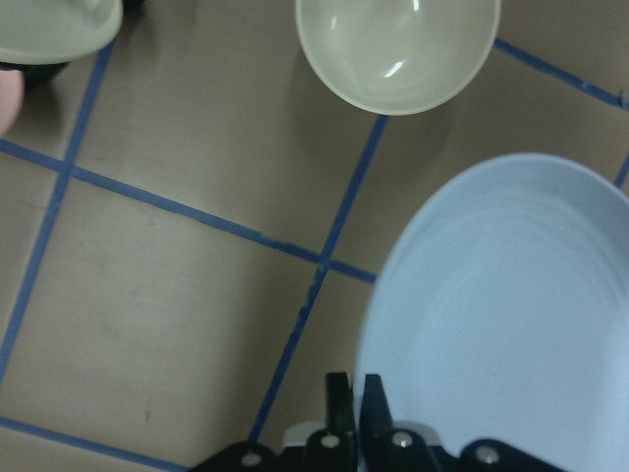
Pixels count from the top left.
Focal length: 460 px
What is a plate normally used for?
It is used for serving and holding food.

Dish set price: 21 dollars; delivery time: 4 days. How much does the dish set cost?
The dish set costs 21 dollars.

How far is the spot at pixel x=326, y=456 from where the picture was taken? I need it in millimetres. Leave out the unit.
107

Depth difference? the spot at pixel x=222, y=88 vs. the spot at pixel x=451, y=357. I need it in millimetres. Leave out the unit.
181

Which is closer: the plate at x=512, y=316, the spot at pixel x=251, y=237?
plate at x=512, y=316

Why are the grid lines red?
They're blue, not red.

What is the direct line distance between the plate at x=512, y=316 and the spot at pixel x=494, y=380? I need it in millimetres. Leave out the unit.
32

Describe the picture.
A dark gripper is at the edge of a white plate above a surface marked with a grid of lines, with a pale, rounded cup or bowl nearby.

